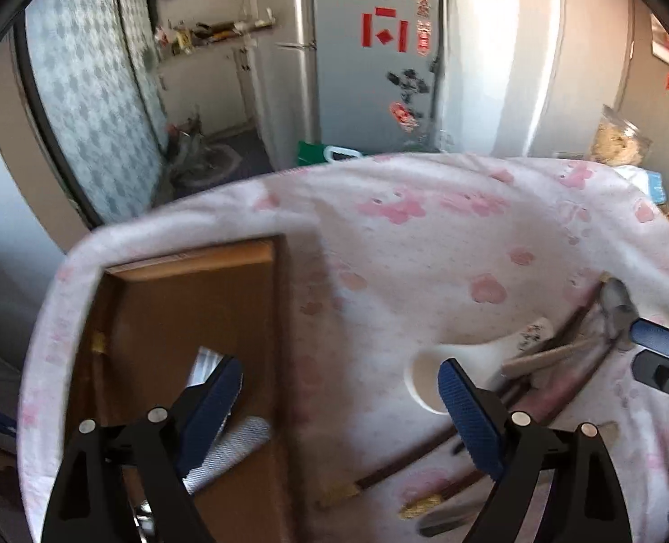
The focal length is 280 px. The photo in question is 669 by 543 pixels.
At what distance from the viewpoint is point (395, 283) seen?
0.636ft

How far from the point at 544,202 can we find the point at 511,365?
0.221 metres

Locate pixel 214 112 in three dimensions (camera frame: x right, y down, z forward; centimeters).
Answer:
(-81.2, -108.6, 153.0)

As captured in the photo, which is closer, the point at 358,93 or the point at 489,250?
the point at 489,250

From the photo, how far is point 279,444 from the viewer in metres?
0.109

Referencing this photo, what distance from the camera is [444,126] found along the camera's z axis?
0.767 metres

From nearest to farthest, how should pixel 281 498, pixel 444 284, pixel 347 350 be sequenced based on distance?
pixel 281 498
pixel 347 350
pixel 444 284

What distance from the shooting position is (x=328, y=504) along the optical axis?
0.107 m

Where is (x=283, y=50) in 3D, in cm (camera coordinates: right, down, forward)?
(-14.5, -63.3, 59.7)

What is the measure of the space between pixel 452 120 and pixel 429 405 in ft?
2.855

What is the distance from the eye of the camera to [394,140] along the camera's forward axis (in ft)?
2.546

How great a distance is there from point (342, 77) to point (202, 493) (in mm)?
785

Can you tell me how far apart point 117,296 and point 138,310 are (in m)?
0.034

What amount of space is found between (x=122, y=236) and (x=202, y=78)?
5.683ft

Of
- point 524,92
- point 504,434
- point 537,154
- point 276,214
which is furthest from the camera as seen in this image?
point 537,154

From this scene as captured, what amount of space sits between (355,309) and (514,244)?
0.163 m

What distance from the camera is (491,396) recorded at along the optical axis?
7.5 cm

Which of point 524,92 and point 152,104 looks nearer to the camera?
point 524,92

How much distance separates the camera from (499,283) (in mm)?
190

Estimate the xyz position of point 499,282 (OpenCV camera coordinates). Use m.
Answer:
(0.129, 0.007, 0.190)

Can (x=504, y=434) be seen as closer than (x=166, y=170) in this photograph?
Yes

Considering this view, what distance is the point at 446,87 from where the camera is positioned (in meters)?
0.659

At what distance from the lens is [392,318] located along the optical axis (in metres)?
0.176
